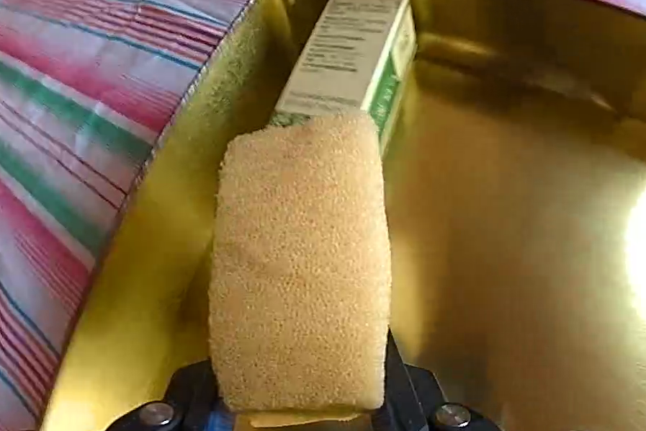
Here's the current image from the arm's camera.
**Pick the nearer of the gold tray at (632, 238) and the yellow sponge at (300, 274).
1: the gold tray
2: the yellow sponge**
2

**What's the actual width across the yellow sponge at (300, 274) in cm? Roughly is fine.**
4 centimeters

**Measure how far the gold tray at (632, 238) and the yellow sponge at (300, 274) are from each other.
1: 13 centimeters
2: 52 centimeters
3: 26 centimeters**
1

